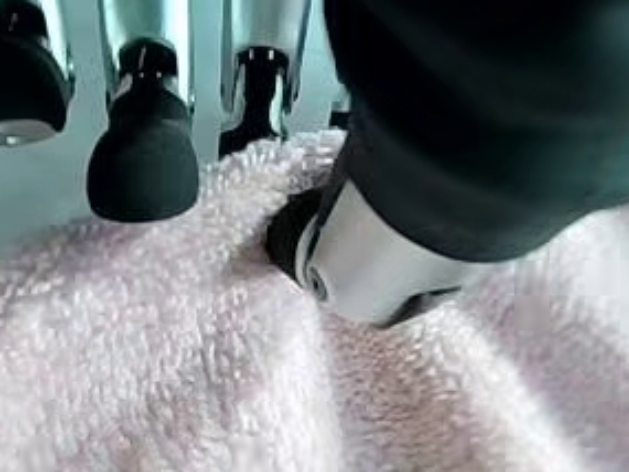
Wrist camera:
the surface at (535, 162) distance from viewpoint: 0.072 metres.
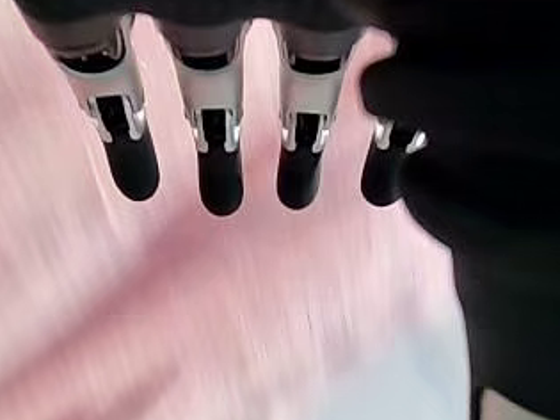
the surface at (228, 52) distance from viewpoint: 0.146 metres.
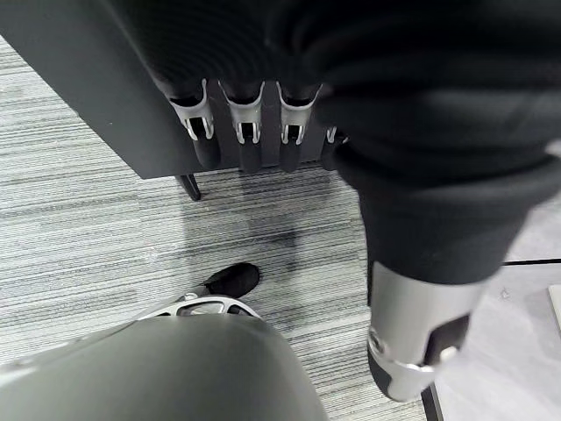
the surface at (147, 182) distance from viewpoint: 0.646 metres.
